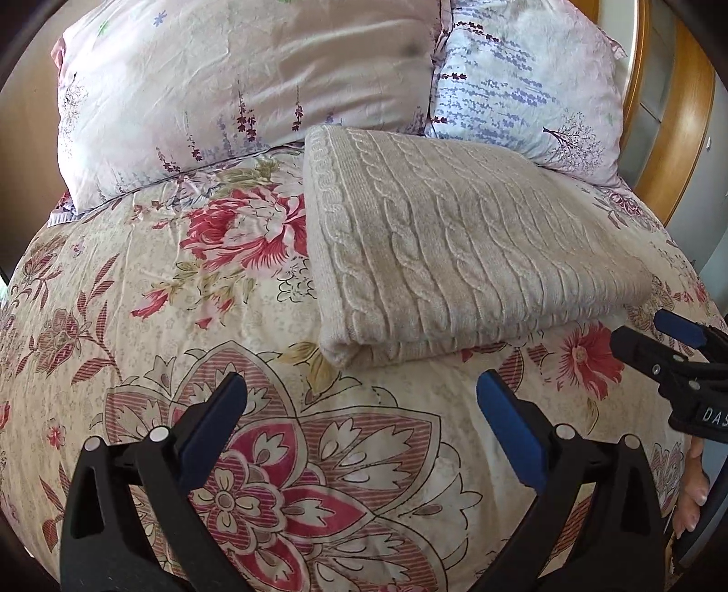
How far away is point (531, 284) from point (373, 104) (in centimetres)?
26.7

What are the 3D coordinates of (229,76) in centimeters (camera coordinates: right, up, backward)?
(-13.0, 21.6, -18.6)

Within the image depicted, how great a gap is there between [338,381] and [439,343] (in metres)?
0.052

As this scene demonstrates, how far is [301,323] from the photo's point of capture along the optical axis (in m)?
0.144

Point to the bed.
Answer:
[137, 283]

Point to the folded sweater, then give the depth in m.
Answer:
(455, 255), 0.134 m

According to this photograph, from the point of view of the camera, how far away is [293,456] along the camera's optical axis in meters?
0.102

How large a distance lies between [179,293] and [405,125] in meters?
0.311

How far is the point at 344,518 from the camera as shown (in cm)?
8.6

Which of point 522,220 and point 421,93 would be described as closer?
point 522,220

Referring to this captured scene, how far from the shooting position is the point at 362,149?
16.9 centimetres

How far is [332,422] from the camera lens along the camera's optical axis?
11.6 cm

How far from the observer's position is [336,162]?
159 millimetres

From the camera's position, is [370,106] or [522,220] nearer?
[522,220]

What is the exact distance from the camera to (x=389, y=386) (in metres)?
0.127

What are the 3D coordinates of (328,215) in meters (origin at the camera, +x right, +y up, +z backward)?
(-0.017, 0.041, -0.135)

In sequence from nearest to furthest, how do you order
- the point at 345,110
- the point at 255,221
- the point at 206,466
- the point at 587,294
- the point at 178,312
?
the point at 206,466 < the point at 587,294 < the point at 178,312 < the point at 255,221 < the point at 345,110

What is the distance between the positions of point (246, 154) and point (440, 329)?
0.296 metres

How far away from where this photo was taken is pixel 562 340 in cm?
14.6
